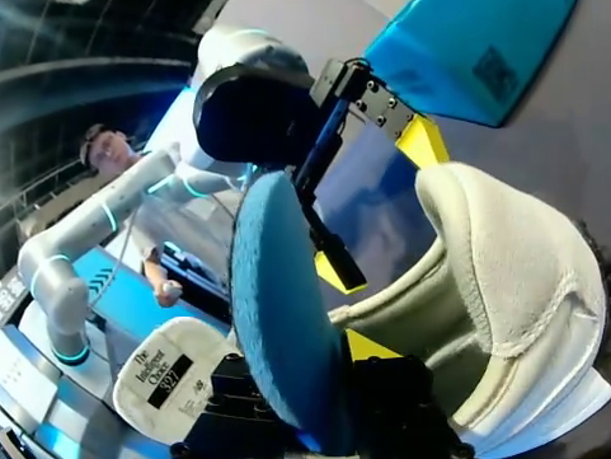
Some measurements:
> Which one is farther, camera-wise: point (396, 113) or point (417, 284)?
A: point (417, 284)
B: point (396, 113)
B
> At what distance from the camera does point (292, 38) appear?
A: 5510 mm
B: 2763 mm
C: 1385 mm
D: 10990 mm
C
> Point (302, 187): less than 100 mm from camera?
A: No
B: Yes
A
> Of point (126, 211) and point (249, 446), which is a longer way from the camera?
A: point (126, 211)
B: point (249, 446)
A
